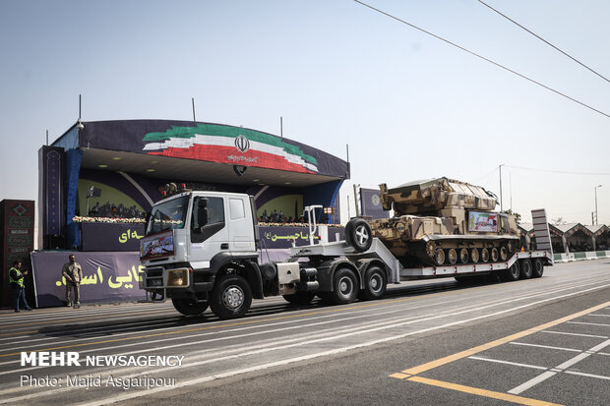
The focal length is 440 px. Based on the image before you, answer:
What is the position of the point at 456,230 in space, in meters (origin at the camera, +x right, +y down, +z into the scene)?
(5.27, 0.96, 15.39)

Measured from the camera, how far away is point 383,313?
9.38 m

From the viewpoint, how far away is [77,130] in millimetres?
20734

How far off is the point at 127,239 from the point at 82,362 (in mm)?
15446

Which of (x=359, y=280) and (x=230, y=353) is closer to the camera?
(x=230, y=353)

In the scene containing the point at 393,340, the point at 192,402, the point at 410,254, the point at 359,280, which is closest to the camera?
the point at 192,402

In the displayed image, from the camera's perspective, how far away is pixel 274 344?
6.32 metres

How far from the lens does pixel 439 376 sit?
4.54 metres

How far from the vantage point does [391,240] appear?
14.3m

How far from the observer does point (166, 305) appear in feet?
49.8

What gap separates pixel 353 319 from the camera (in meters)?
8.63

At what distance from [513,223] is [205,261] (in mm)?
14318

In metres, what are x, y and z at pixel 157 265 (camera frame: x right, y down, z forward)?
(-3.19, 1.37, 9.57)

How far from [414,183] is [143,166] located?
17.4m

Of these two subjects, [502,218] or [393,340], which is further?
[502,218]

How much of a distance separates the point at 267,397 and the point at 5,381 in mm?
3119

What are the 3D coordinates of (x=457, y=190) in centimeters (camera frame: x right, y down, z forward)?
(547, -46, 1589)

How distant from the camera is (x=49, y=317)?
12.5m

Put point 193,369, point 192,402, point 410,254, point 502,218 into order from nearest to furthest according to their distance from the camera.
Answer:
point 192,402, point 193,369, point 410,254, point 502,218

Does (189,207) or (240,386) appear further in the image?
(189,207)

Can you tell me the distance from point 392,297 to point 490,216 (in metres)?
6.48

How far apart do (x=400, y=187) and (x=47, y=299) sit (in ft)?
44.3

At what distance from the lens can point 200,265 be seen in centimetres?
911
